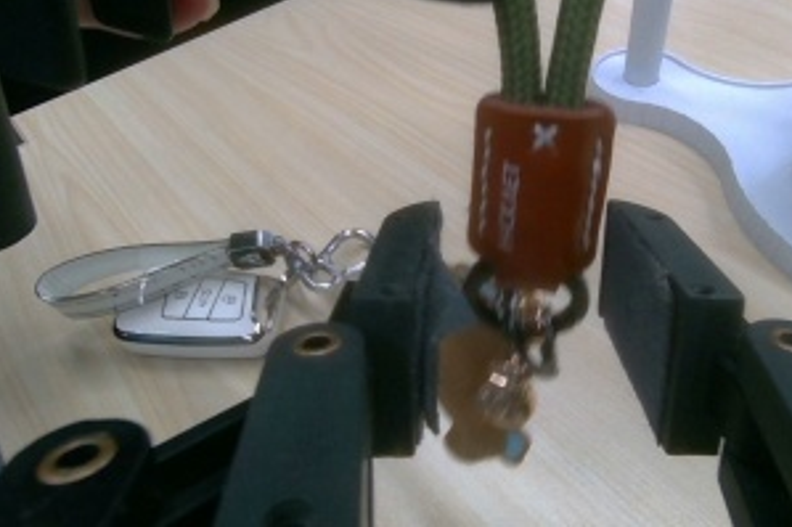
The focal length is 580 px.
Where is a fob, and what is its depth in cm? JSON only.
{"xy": [215, 319], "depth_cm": 22.8}
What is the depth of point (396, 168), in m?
0.309
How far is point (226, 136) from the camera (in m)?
0.336
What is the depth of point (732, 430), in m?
0.072
